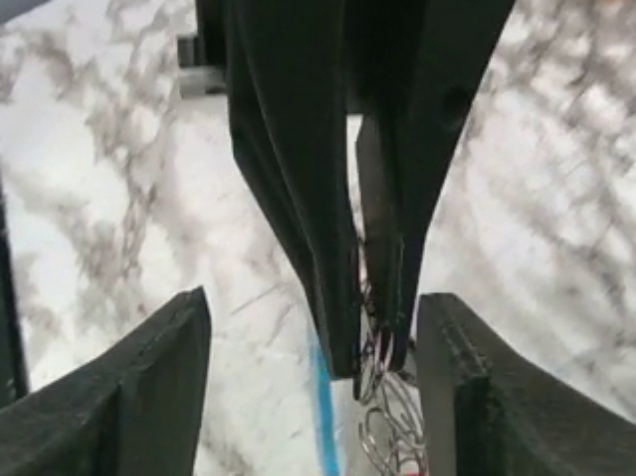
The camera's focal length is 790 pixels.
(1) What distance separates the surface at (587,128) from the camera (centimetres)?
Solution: 44.3 cm from the camera.
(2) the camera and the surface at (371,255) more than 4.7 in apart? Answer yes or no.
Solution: Yes.
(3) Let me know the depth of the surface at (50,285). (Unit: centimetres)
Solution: Roughly 49.3 cm.
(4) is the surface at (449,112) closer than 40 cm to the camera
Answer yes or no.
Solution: Yes.
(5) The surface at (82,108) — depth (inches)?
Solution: The depth is 23.1 in.
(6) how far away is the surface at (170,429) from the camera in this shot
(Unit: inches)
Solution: Somewhere near 4.5 in.
